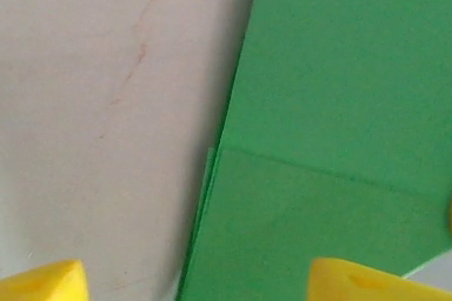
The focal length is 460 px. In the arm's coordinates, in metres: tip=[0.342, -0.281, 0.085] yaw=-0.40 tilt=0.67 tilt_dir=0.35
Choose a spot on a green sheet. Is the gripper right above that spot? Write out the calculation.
Green sheet: pixel (378, 85)
Going straight down, the gripper lands at: (95, 216)
Error right in the picture ~ 0.090 m
Error up in the picture ~ 0.041 m
Picture right, in the arm's axes = (cos(yaw), sin(yaw)) = (cos(-0.40), sin(-0.40)) = (0.921, -0.389)
Picture up, in the arm's axes = (-sin(yaw), cos(yaw)) = (0.389, 0.921)
Move = error right * picture right + error up * picture up = 0.090 * (0.921, -0.389) + 0.041 * (0.389, 0.921) = (0.099, 0.003) m
New position = tip + move = (0.342, -0.281) + (0.099, 0.003) = (0.441, -0.278) m
Length of the move = sqrt(0.099**2 + 0.003**2) = 0.099 m
Lined up (within 0.02 m)? 0.099 >= 0.02, so no
